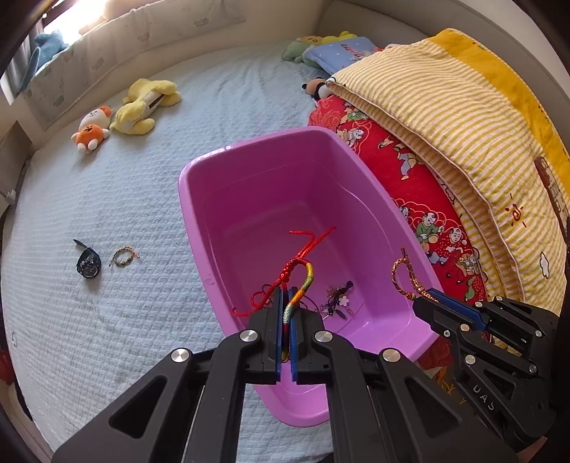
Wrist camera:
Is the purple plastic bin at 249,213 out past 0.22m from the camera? yep
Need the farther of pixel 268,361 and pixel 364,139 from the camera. pixel 364,139
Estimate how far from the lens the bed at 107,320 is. 0.32m
